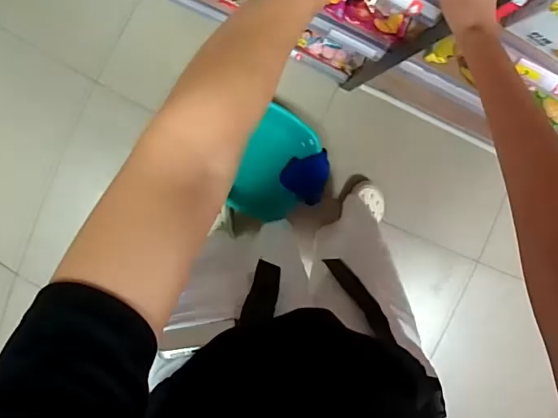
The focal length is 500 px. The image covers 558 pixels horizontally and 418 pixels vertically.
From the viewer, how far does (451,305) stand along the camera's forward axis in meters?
1.447

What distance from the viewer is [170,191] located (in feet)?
0.764

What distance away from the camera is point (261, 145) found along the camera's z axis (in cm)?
130.0

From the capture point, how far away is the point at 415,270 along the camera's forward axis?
1.433 meters

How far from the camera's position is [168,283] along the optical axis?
222 millimetres

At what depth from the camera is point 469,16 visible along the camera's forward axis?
1.298 ft

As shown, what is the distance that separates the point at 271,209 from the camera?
128.6 cm

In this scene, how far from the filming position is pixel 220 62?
10.70 inches
